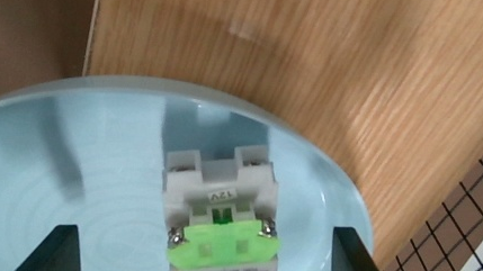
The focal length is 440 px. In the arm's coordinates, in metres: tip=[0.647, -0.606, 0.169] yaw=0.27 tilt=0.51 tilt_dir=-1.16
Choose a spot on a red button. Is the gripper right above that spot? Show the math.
Red button: at (218, 245)
Going straight down, the gripper lands at: (205, 251)
Error right in the image ~ 0.005 m
Error up in the image ~ 0.023 m
Image right, in the arm's axes = (cos(yaw), sin(yaw)) = (cos(0.27), sin(0.27)) = (0.964, 0.267)
Image up, in the arm's axes = (-sin(yaw), cos(yaw)) = (-0.267, 0.964)
Move = error right * image right + error up * image up = 0.005 * (0.964, 0.267) + 0.023 * (-0.267, 0.964) = (-0.001, 0.024) m
Goal = tip + move = (0.647, -0.606) + (-0.001, 0.024) = (0.646, -0.582) m
Length of the move = sqrt((-0.001)**2 + 0.024**2) = 0.024 m
Lined up (within 0.02 m)? 0.024 >= 0.02, so no
